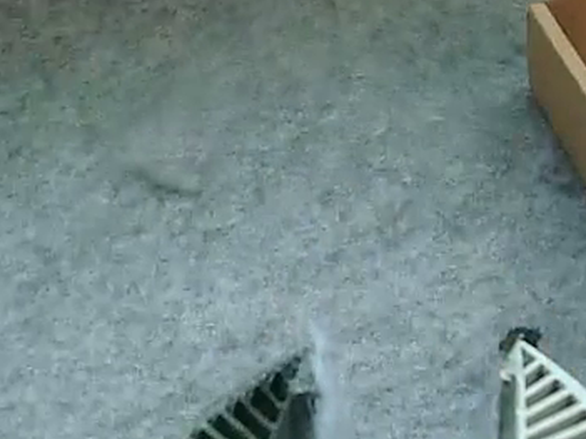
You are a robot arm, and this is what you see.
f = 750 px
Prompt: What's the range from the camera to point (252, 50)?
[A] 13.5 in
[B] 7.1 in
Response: [A] 13.5 in

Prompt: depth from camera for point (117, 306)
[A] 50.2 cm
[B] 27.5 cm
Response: [B] 27.5 cm

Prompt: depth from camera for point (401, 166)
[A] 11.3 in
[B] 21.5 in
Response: [A] 11.3 in

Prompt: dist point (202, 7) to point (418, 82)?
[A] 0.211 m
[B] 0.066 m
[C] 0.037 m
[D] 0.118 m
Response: [D] 0.118 m

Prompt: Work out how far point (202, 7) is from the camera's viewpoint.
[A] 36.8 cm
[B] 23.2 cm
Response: [A] 36.8 cm

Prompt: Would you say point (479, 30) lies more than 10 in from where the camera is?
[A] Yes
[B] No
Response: [A] Yes

